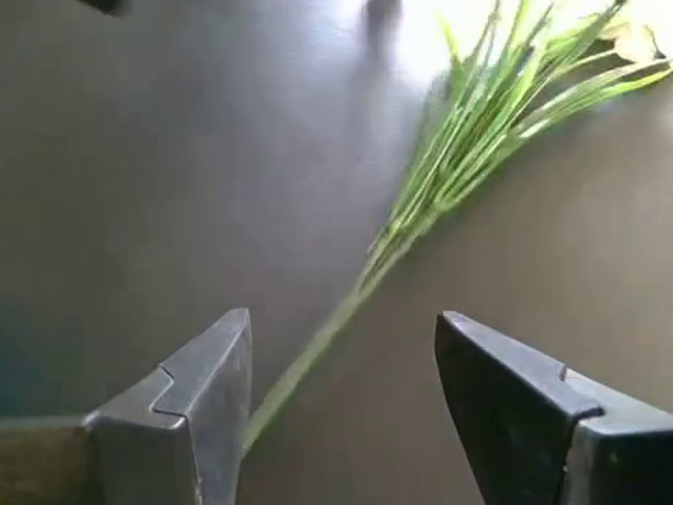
how far point (x=100, y=202) from point (x=519, y=164)
[1] 10.4 cm
[2] 16.0 cm

[2] 16.0 cm

How far does point (x=293, y=472) sit from point (x=478, y=268)?
[1] 17.7 cm
[2] 8.7 cm
[3] 12.4 cm

[2] 8.7 cm

Tell me the distance between the camera and point (x=89, y=279).
[1] 15.4 cm
[2] 8.3 cm
[3] 4.4 cm
[4] 28.8 cm

[1] 15.4 cm

Point (x=669, y=70): less than 30 cm from camera?
[1] Yes
[2] No

[1] Yes

Next, the distance between point (x=202, y=76) and point (x=669, y=70).
[1] 4.8 cm
[2] 40.2 cm
[3] 9.7 cm
[4] 19.8 cm

[4] 19.8 cm

